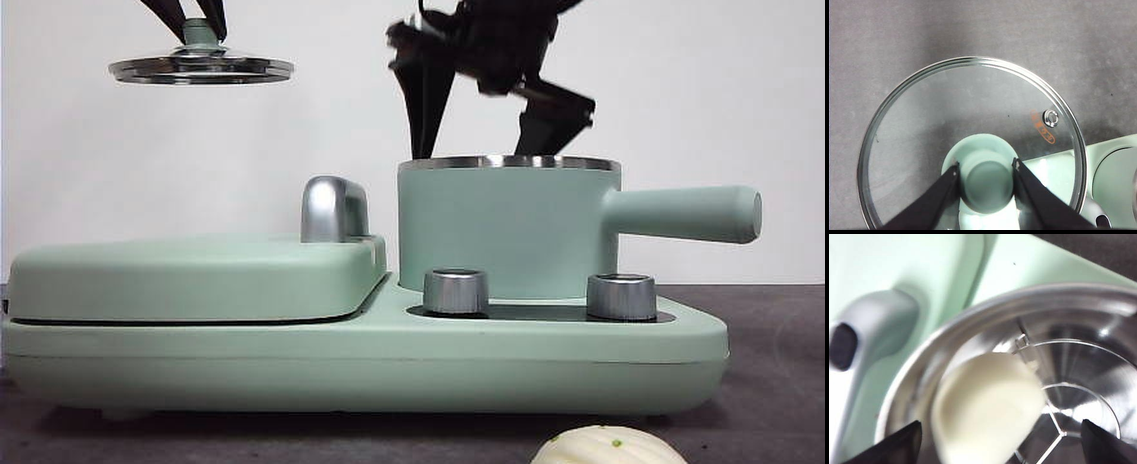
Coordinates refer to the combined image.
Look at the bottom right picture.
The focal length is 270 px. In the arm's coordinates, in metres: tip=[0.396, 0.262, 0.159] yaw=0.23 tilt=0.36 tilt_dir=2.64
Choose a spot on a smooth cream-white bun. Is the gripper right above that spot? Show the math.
Smooth cream-white bun: pixel (984, 413)
Spot straight below the gripper: (1005, 426)
Gap right in the picture ≈ -0.009 m
Gap up in the picture ≈ 0.006 m
Picture right, in the arm's axes = (cos(yaw), sin(yaw)) = (cos(0.23), sin(0.23)) = (0.974, 0.228)
Picture up, in the arm's axes = (-sin(yaw), cos(yaw)) = (-0.228, 0.974)
Move = gap right × picture right + gap up × picture up = -0.009 × (0.974, 0.228) + 0.006 × (-0.228, 0.974) = (-0.010, 0.004) m
New position = tip + move = (0.396, 0.262) + (-0.010, 0.004) = (0.386, 0.266) m
Length of the move = √((-0.010)² + 0.004²) = 0.011 m
Lined up (within 0.02 m)? 0.011 < 0.02, so yes
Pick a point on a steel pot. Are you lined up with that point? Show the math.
Steel pot: pixel (1103, 297)
Spot straight below the gripper: (1005, 426)
Gap right in the picture ≈ 0.041 m
Gap up in the picture ≈ 0.059 m
Picture right, in the arm's axes = (cos(yaw), sin(yaw)) = (cos(0.23), sin(0.23)) = (0.974, 0.228)
Picture up, in the arm's axes = (-sin(yaw), cos(yaw)) = (-0.228, 0.974)
Move = gap right × picture right + gap up × picture up = 0.041 × (0.974, 0.228) + 0.059 × (-0.228, 0.974) = (0.026, 0.067) m
New position = tip + move = (0.396, 0.262) + (0.026, 0.067) = (0.422, 0.329) m
Length of the move = √(0.026² + 0.067²) = 0.072 m
Lined up (within 0.02 m)? 0.072 ≥ 0.02, so no
